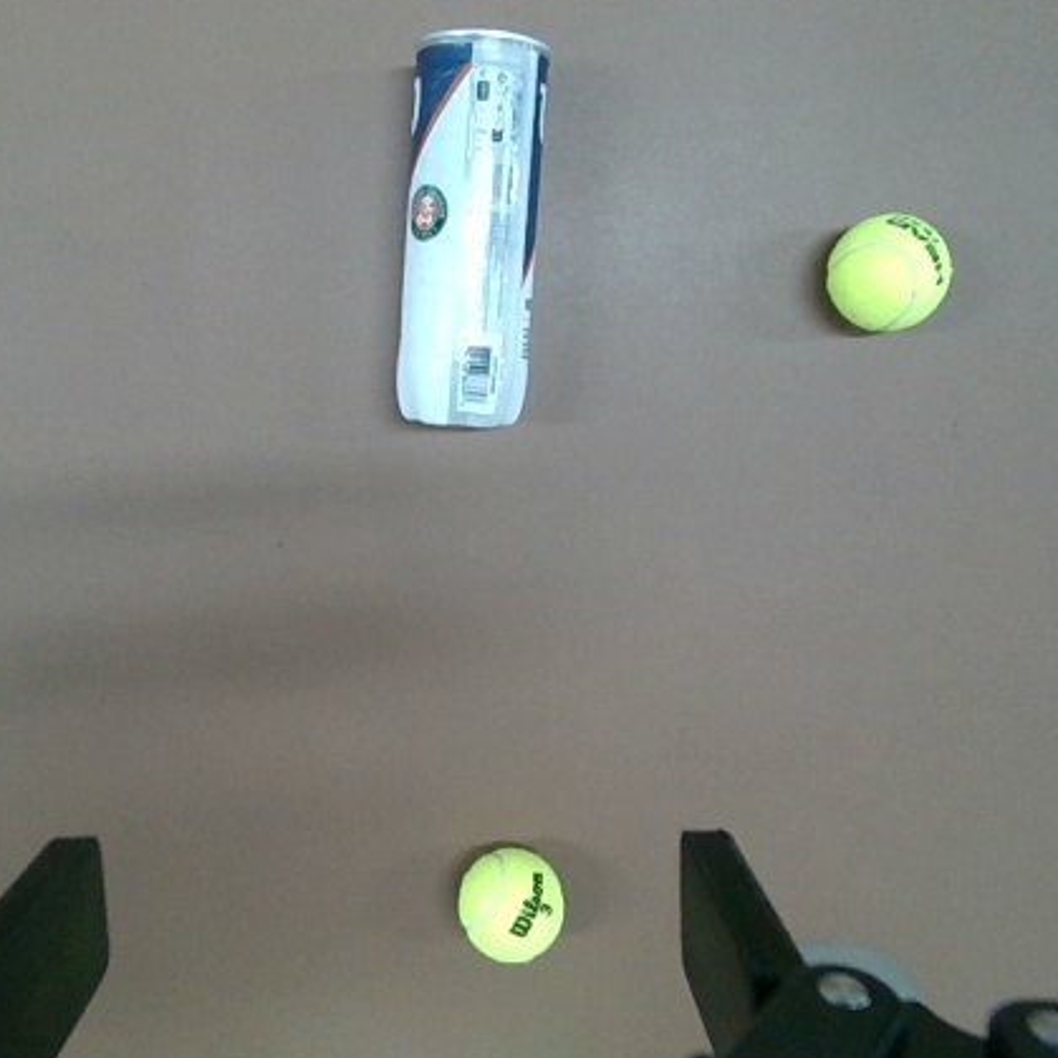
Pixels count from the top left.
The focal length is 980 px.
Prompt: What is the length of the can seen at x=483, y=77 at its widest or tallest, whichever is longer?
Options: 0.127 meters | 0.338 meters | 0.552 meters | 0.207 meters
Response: 0.207 meters

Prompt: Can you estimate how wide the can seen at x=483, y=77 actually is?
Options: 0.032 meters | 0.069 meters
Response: 0.069 meters

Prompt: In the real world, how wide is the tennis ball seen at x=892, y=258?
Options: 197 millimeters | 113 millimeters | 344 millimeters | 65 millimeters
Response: 65 millimeters

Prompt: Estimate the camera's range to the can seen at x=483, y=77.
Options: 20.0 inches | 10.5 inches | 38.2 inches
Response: 20.0 inches

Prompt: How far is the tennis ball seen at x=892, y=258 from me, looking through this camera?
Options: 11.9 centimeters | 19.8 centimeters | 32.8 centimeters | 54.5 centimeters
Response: 54.5 centimeters

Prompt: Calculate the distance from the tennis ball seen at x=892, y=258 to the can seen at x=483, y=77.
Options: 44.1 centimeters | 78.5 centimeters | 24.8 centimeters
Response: 24.8 centimeters

